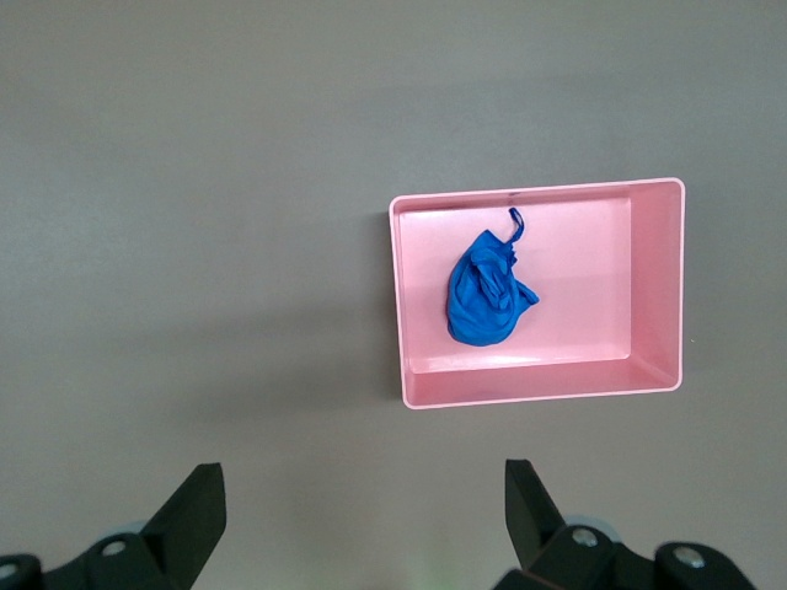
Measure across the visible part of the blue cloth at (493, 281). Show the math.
True size ≈ 10.3 cm
Opposite edges: (464, 255), (526, 309)
Apparent size = √((526 - 464)² + (309 - 255)²) = 82 px
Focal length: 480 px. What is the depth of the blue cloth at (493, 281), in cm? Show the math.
Distance from the camera = focal length · true size / apparent size = 480 · 10.3 / 82 = 60.3 cm
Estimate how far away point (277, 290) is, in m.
0.62
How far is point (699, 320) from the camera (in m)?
0.62
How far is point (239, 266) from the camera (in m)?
0.61
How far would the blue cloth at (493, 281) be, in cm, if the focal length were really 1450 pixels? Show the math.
Distance from the camera = focal length · true size / apparent size = 1450 · 10.3 / 82 = 182.1 cm
